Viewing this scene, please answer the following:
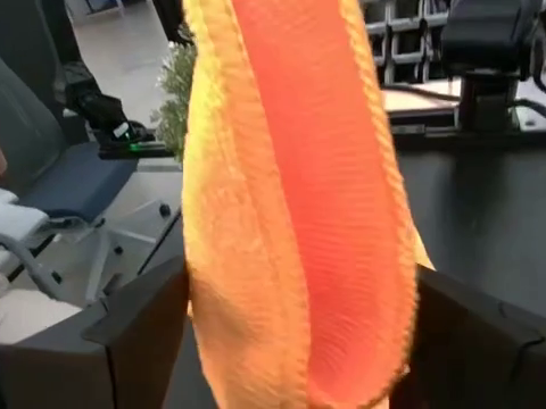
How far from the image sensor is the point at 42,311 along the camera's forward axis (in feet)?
2.387

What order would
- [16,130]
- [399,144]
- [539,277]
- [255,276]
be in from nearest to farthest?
[255,276]
[539,277]
[399,144]
[16,130]

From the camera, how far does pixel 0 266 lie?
1702mm

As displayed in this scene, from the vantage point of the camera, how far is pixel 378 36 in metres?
1.897

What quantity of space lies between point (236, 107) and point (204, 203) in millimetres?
25

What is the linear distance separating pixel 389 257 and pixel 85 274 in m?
1.724

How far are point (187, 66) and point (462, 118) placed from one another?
1.081ft

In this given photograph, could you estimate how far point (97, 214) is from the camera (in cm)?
131.7

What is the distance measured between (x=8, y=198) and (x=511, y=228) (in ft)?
4.159

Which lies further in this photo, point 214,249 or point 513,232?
point 513,232

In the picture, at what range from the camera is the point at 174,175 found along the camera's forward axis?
2.153 meters

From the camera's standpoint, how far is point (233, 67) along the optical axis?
72mm

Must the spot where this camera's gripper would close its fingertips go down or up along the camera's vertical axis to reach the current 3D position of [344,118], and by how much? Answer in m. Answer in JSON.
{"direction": "up", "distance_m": 0.038}

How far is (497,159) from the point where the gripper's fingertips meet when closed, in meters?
0.408

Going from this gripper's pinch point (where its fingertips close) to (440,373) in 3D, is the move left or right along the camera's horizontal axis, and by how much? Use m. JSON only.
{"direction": "right", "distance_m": 0.032}

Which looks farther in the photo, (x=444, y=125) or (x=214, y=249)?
(x=444, y=125)

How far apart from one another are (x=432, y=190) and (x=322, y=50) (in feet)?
1.224

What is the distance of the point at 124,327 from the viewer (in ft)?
0.203

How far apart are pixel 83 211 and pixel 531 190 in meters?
1.290

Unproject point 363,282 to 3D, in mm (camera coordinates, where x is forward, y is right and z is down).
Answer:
(85, 20, 18)

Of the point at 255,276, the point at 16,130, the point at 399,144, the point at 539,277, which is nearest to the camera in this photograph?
the point at 255,276

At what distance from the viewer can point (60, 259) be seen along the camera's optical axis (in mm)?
1687

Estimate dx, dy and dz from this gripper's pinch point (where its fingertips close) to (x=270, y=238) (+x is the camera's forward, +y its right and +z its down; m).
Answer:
(-0.033, -0.004, -0.013)

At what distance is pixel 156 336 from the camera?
7.8cm

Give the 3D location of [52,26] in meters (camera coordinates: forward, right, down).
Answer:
(0.549, -0.343, -0.278)

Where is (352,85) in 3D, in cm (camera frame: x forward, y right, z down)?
(7.9, 1.7, -2.5)

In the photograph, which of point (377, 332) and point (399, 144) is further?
point (399, 144)
